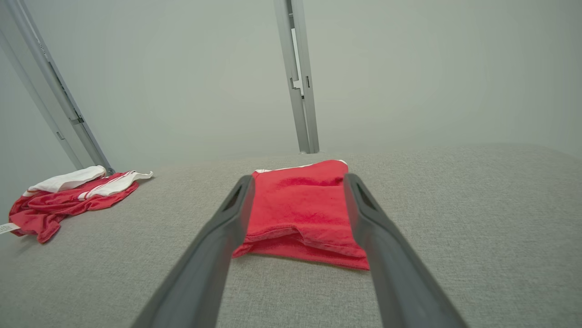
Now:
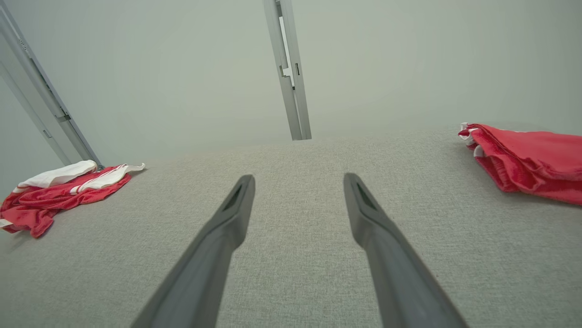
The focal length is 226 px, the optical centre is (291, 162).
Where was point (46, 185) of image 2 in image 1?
[55, 189]
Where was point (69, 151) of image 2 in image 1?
[81, 154]
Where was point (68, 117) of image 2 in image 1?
[81, 120]
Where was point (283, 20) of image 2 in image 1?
[295, 32]
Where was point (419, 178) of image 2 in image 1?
[430, 203]
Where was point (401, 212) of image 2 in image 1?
[411, 239]
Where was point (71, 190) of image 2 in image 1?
[79, 196]
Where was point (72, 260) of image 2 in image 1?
[76, 270]
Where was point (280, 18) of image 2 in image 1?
[292, 30]
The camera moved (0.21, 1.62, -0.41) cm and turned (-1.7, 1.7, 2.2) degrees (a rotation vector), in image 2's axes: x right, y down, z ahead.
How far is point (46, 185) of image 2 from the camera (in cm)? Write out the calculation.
Same point in image 1: (55, 189)
Lens distortion: too large to triangulate
Depth ≈ 43.6 cm
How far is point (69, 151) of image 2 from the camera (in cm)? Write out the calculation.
Same point in image 1: (81, 154)
Lens distortion: too large to triangulate
Depth ≈ 100.0 cm
